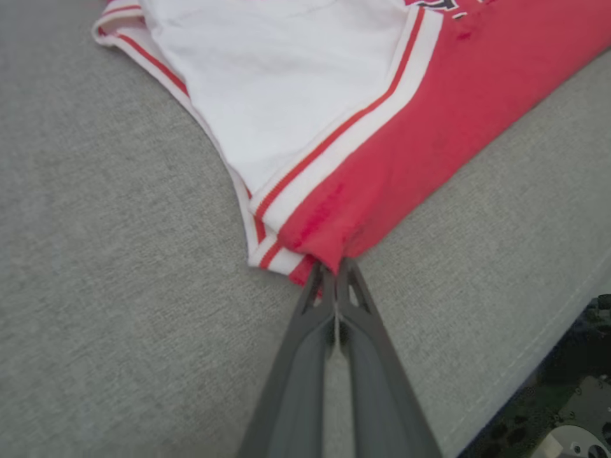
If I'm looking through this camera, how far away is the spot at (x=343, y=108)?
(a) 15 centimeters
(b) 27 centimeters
(a) 15 centimeters
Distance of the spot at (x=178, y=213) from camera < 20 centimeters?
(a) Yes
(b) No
(a) Yes
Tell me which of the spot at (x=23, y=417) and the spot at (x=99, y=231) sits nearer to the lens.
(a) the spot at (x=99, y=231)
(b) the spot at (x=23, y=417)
(b) the spot at (x=23, y=417)
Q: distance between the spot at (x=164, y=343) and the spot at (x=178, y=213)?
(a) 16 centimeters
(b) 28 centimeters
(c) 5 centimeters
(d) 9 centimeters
(c) 5 centimeters
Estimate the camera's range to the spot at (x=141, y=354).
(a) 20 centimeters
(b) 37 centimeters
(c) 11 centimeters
(c) 11 centimeters
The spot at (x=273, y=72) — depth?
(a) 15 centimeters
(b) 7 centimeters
(a) 15 centimeters
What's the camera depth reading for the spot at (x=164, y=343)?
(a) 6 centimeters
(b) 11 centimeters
(b) 11 centimeters
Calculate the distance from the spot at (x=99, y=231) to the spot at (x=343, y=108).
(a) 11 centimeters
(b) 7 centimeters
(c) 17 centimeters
(a) 11 centimeters
